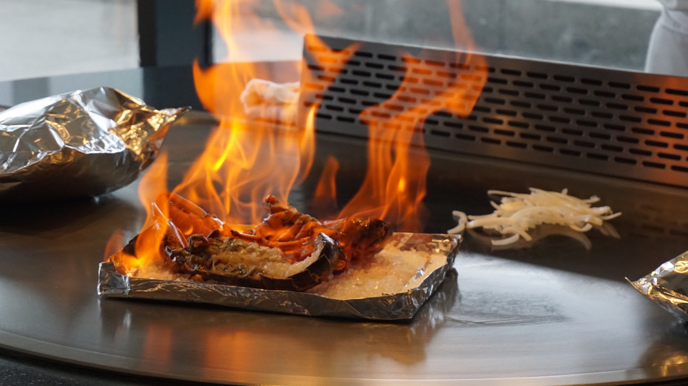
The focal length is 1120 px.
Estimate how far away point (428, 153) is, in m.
1.351
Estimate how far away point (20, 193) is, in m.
1.044
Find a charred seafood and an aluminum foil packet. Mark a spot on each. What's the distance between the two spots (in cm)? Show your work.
Charred seafood: pixel (261, 247), depth ≈ 91.4 cm
Aluminum foil packet: pixel (329, 298), depth ≈ 86.2 cm
Gap in the image plane ≈ 6.7 cm
Depth gap = 91.4 − 86.2 = 5.2 cm
Distance = √(gap in the image plane² + depth gap²) = √(6.7² + 5.2²) = 8.5 cm
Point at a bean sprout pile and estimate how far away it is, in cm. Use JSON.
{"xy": [534, 213], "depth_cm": 112.7}
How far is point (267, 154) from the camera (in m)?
1.318
